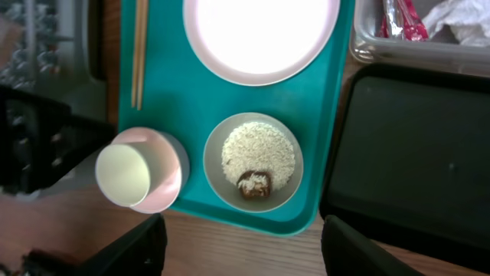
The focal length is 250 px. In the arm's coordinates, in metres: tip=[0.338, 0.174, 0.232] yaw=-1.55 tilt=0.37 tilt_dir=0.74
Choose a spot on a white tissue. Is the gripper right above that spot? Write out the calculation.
White tissue: at (460, 14)
Where the gripper would land: (288, 140)
Gap right in the picture ≈ 0.150 m
Gap up in the picture ≈ 0.125 m
Picture right, in the arm's axes = (cos(yaw), sin(yaw)) = (cos(-1.55), sin(-1.55)) = (0.021, -1.000)
Picture up, in the arm's axes = (-sin(yaw), cos(yaw)) = (1.000, 0.021)
Move = gap right * picture right + gap up * picture up = 0.150 * (0.021, -1.000) + 0.125 * (1.000, 0.021) = (0.128, -0.147) m
Target = tip + move = (0.338, 0.174) + (0.128, -0.147) = (0.466, 0.027) m
Length of the move = sqrt(0.128^2 + (-0.147)^2) = 0.195 m
Lined up (within 0.02 m)? 0.195 >= 0.02, so no
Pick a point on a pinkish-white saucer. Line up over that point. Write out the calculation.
Pinkish-white saucer: at (158, 200)
Where the gripper would land: (288, 140)
Gap right in the picture ≈ -0.177 m
Gap up in the picture ≈ -0.093 m
Picture right, in the arm's axes = (cos(yaw), sin(yaw)) = (cos(-1.55), sin(-1.55)) = (0.021, -1.000)
Picture up, in the arm's axes = (-sin(yaw), cos(yaw)) = (1.000, 0.021)
Move = gap right * picture right + gap up * picture up = -0.177 * (0.021, -1.000) + (-0.093) * (1.000, 0.021) = (-0.097, 0.175) m
Target = tip + move = (0.338, 0.174) + (-0.097, 0.175) = (0.241, 0.349) m
Length of the move = sqrt((-0.097)^2 + 0.175^2) = 0.200 m
Lined up to begin with (within 0.02 m)? 0.200 >= 0.02, so no
